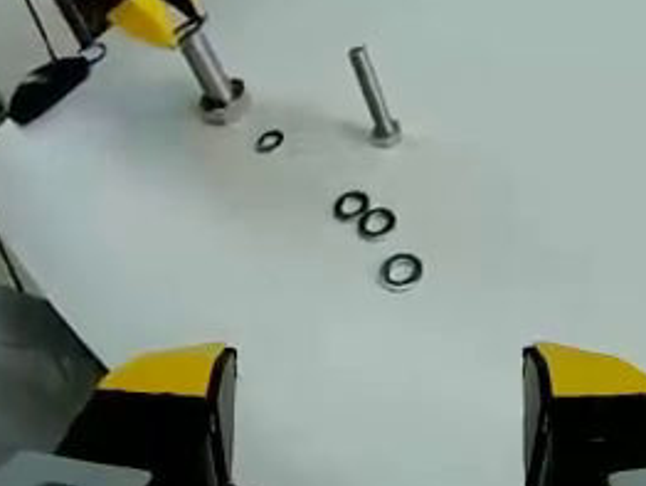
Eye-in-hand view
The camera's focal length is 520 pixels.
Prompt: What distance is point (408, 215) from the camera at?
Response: Its depth is about 9.9 in.

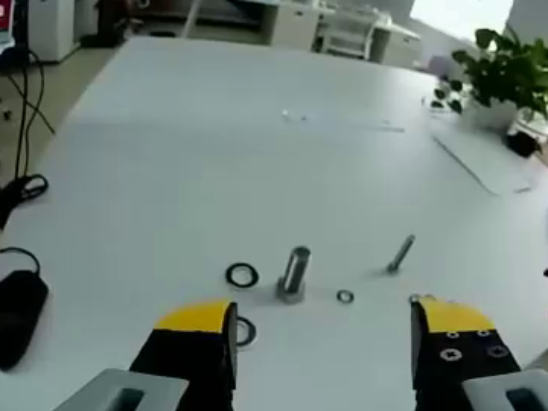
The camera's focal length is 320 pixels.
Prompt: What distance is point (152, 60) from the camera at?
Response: Its depth is about 31.6 in.

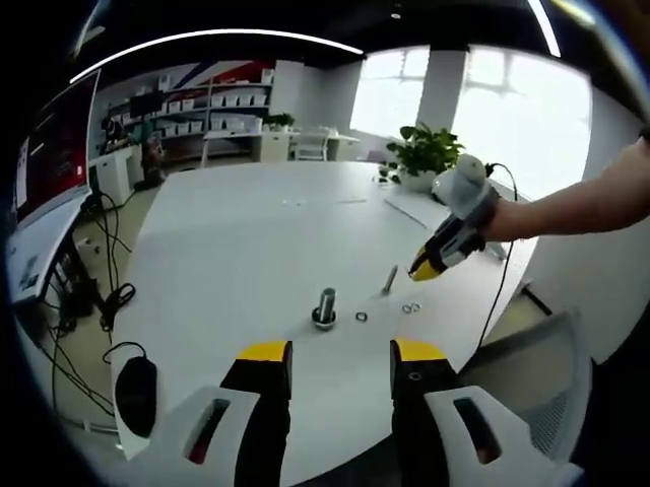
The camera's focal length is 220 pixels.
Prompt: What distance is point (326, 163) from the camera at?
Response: Its depth is about 46.6 in.

